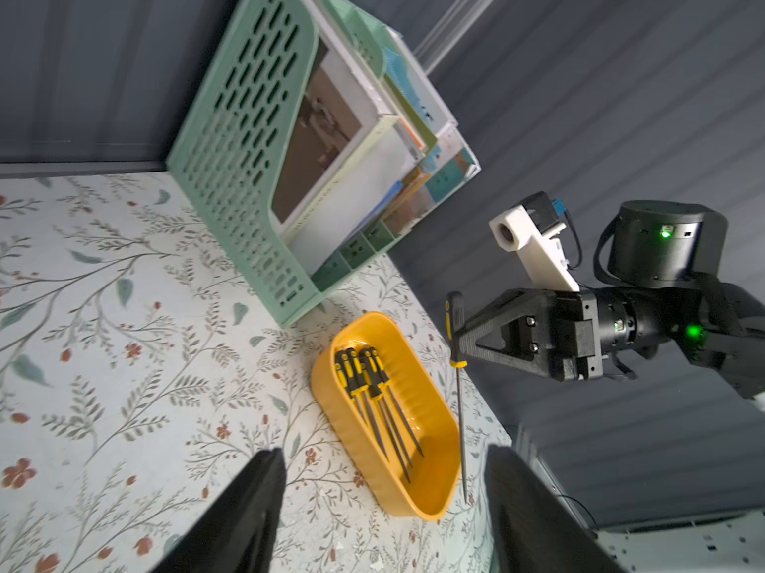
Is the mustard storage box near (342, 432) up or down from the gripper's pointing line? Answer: down
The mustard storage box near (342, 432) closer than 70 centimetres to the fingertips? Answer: yes
